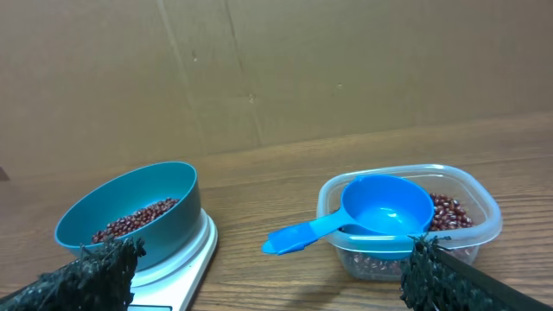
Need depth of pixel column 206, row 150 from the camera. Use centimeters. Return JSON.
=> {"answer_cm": 69.0}
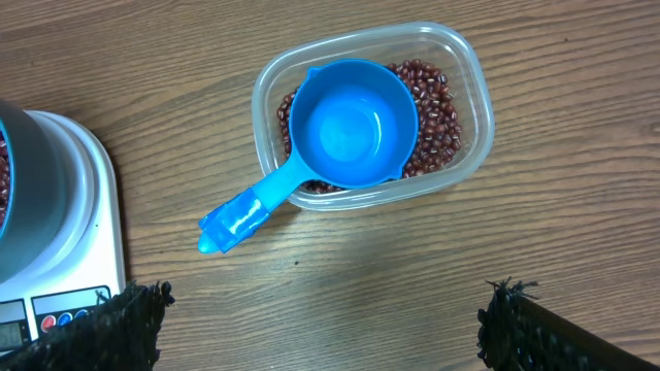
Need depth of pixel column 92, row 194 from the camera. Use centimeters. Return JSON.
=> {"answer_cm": 27.3}
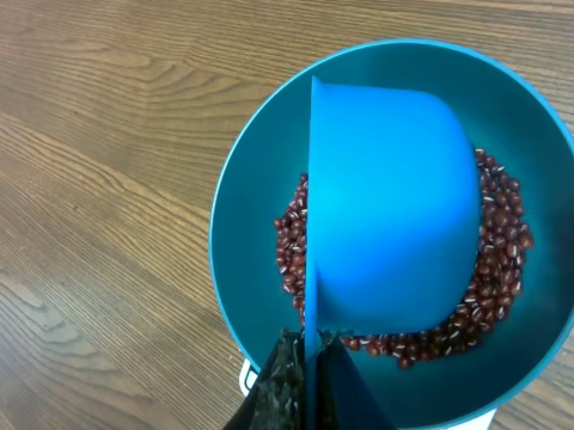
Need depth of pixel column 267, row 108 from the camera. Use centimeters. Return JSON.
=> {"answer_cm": 20.0}
